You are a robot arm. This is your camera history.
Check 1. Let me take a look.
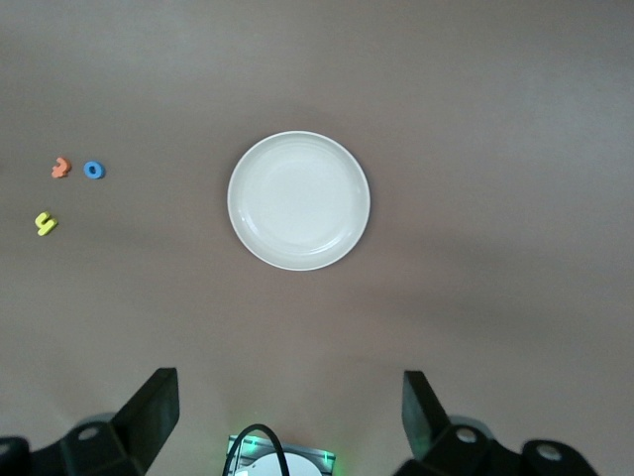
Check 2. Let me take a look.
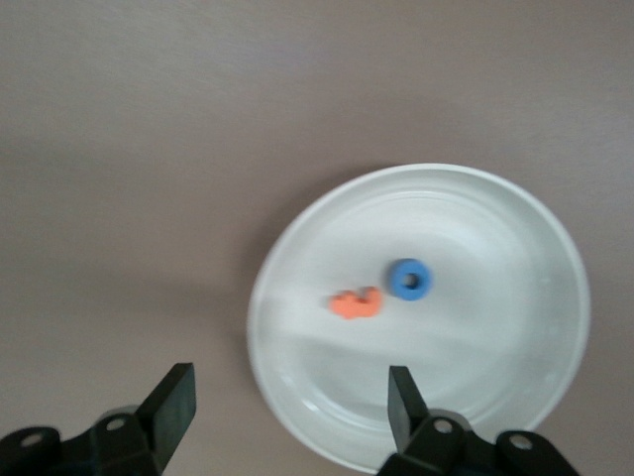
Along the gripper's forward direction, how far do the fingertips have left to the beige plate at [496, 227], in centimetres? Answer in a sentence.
The approach-axis offset between the TCP and the beige plate at [496, 227] is 6.8 cm.
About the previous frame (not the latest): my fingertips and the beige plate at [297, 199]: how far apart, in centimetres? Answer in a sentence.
From the end effector fingertips to the beige plate at [297, 199] it is 40.9 cm.
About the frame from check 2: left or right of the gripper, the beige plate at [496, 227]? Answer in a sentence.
To bring the tool in line with the beige plate at [496, 227], nudge it right.
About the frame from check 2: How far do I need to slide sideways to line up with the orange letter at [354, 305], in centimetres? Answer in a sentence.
Taken left-right from the claw, the orange letter at [354, 305] is located 3.3 cm to the right.
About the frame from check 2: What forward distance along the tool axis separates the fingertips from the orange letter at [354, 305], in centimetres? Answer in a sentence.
The orange letter at [354, 305] lies ahead of the gripper tips, along the gripper axis, by 7.4 cm.
